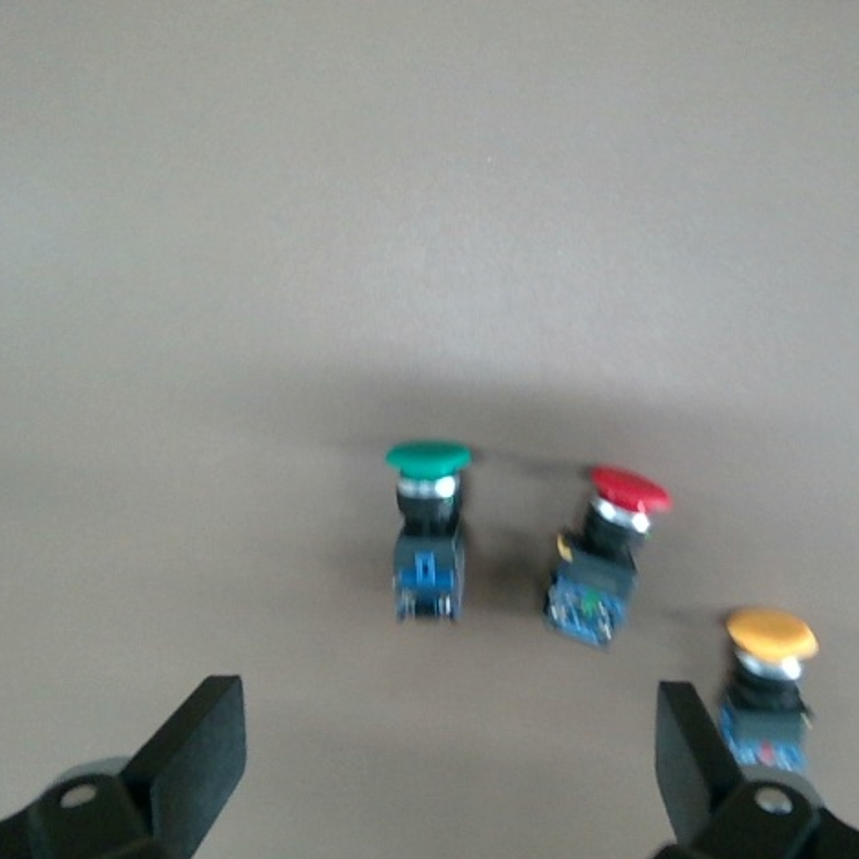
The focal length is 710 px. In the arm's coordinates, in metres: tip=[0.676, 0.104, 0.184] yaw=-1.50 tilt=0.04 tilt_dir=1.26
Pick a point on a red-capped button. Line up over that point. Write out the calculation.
Red-capped button: at (631, 492)
Where the gripper would land: (493, 523)
Error right in the image ≈ 0.065 m
Error up in the image ≈ 0.020 m
Image right, in the arm's axes = (cos(yaw), sin(yaw)) = (cos(-1.50), sin(-1.50)) = (0.071, -0.997)
Image up, in the arm's axes = (-sin(yaw), cos(yaw)) = (0.997, 0.071)
Move = error right × image right + error up × image up = 0.065 × (0.071, -0.997) + 0.020 × (0.997, 0.071) = (0.025, -0.063) m
New position = tip + move = (0.676, 0.104) + (0.025, -0.063) = (0.701, 0.041) m
Distance to move = √(0.025² + (-0.063)²) = 0.068 m
Lined up already (within 0.02 m)? 0.068 ≥ 0.02, so no
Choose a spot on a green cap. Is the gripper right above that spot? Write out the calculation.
Green cap: at (423, 461)
Where the gripper would land: (493, 523)
Error right in the image ≈ -0.029 m
Error up in the image ≈ 0.036 m
Image right, in the arm's axes = (cos(yaw), sin(yaw)) = (cos(-1.50), sin(-1.50)) = (0.071, -0.997)
Image up, in the arm's axes = (-sin(yaw), cos(yaw)) = (0.997, 0.071)
Move = error right × image right + error up × image up = -0.029 × (0.071, -0.997) + 0.036 × (0.997, 0.071) = (0.034, 0.031) m
New position = tip + move = (0.676, 0.104) + (0.034, 0.031) = (0.710, 0.135) m
Distance to move = √(0.034² + 0.031²) = 0.046 m
Lined up (within 0.02 m)? 0.046 ≥ 0.02, so no
